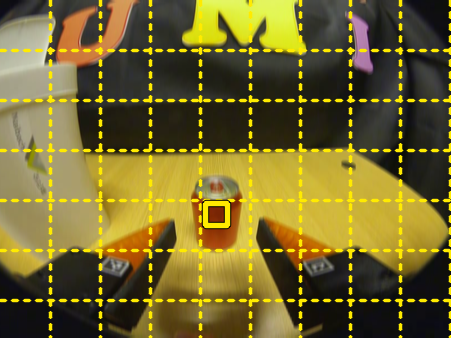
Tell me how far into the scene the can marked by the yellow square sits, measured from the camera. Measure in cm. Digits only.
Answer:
17.5
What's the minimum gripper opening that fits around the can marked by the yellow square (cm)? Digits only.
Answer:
5.3
